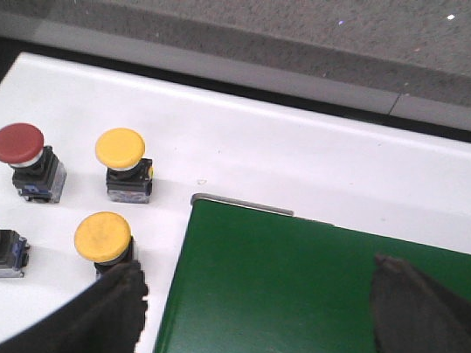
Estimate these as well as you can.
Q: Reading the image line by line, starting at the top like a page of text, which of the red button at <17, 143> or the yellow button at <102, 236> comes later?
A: The yellow button
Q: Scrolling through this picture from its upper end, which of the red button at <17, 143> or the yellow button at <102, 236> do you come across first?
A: The red button
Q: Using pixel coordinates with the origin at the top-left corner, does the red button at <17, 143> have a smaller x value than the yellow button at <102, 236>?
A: Yes
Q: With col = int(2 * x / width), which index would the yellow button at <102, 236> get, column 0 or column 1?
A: Column 0
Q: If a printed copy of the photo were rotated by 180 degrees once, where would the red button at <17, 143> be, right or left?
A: Right
